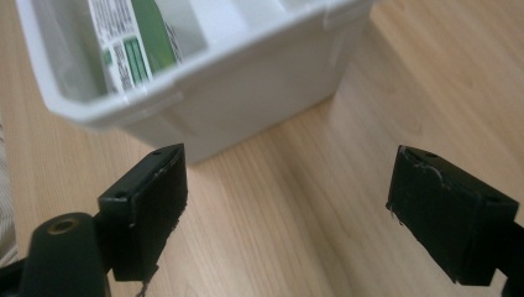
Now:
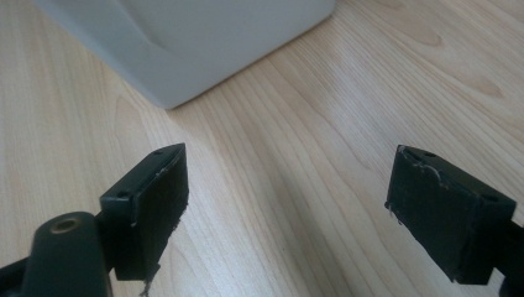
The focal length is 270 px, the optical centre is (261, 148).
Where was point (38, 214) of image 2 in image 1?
hidden
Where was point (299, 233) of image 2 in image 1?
[291, 284]
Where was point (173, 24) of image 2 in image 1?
[207, 122]
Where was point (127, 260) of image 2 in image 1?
on the gripper
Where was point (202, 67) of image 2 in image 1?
[222, 139]
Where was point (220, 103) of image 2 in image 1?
[233, 162]
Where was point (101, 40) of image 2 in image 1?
[150, 139]
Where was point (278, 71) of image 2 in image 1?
[285, 138]
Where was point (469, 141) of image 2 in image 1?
hidden
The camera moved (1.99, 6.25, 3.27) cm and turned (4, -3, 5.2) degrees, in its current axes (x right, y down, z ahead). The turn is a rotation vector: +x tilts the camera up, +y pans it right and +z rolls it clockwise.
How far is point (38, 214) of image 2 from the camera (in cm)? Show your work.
Same point in image 1: hidden, so can't triangulate
Depth ≈ 19.1 cm
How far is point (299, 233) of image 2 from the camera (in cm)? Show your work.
Same point in image 1: (291, 284)
Lens distortion: small
With the camera's turn undone = (291, 284) rotated by (-4, 3, -5.2) degrees = (321, 306)
Shift in y = 306 - 233 = 73 px
Pixels from centre = 306 - 148 = 158 px
Depth = (focal length · move down - pixels from centre · move ahead) / shift = (270 · 6.25 - 158 · 3.27) / 73 = (1687.5 - 516.66) / 73 = 1170.84 / 73 = 16.0 cm
